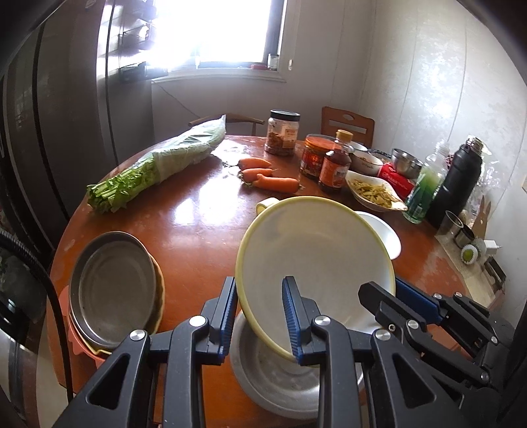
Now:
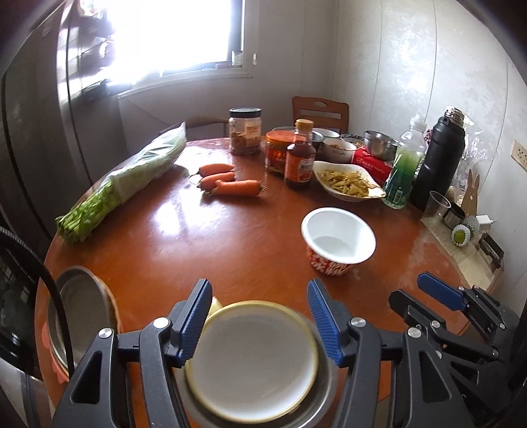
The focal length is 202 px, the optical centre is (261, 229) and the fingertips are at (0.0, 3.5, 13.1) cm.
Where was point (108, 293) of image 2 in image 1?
[155, 262]
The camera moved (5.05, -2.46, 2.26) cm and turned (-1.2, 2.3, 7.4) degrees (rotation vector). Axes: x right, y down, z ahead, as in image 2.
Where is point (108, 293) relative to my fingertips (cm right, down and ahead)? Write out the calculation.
In image 1: (155, 262)
Lens distortion: too large to triangulate
Depth ≈ 17.2 cm
Right of the camera ≈ -17.3 cm
Down from the camera ≈ 7.1 cm
From the fingertips = (right, down, depth) − fingertips = (-17.3, 7.1, 17.2) − (0.0, 3.5, 13.1) = (-17.3, 3.6, 4.1) cm
If I closed now, would that point be between the fingertips? no
